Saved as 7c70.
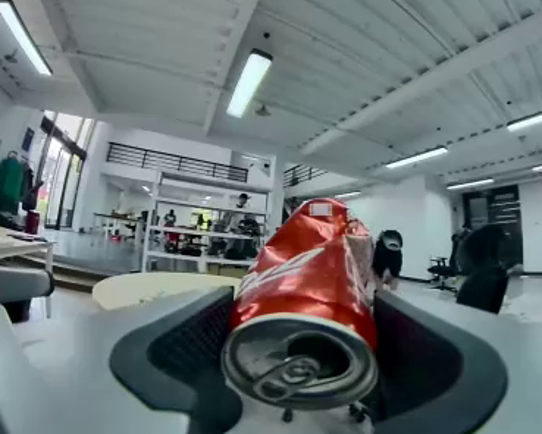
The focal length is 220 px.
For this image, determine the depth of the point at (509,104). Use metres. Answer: 1.60 m
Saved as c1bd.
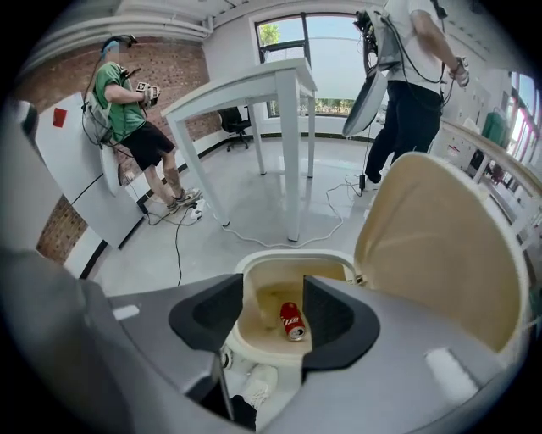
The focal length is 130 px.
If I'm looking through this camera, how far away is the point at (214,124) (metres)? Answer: 2.27 m
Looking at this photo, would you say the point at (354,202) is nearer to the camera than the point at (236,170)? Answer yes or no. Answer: Yes
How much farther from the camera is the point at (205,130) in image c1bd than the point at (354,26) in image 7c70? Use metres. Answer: 0.77 m
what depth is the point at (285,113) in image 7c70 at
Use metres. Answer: 2.97 m
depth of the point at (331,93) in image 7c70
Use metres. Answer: 2.34 m
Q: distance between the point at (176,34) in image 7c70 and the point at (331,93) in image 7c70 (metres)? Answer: 1.82 m
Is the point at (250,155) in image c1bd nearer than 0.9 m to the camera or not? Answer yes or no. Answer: No
